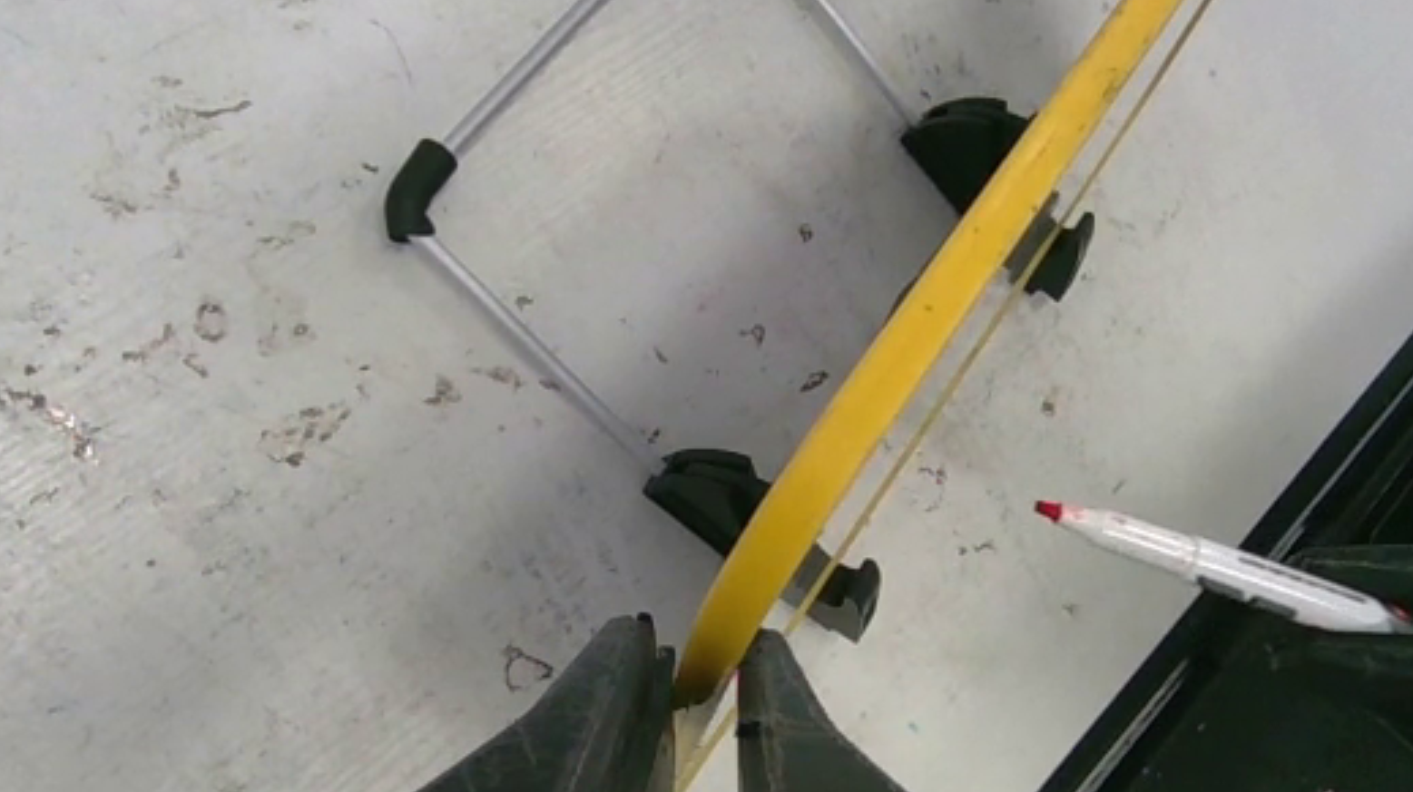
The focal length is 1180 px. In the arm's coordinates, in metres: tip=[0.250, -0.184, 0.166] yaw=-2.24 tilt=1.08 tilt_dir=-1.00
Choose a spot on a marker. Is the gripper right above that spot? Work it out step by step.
Marker: at (1215, 567)
Where the gripper would land: (381, 639)
Error right in the image ≈ 0.136 m
Error up in the image ≈ 0.017 m
Image right, in the arm's axes = (cos(yaw), sin(yaw)) = (cos(-2.24), sin(-2.24)) = (-0.620, -0.784)
Image up, in the arm's axes = (-sin(yaw), cos(yaw)) = (0.784, -0.620)
Move = error right · image right + error up · image up = 0.136 · (-0.620, -0.784) + 0.017 · (0.784, -0.620) = (-0.071, -0.117) m
Goal = tip + move = (0.250, -0.184) + (-0.071, -0.117) = (0.179, -0.301) m
Length of the move = √((-0.071)² + (-0.117)²) = 0.137 m
Lined up (within 0.02 m)? 0.137 ≥ 0.02, so no
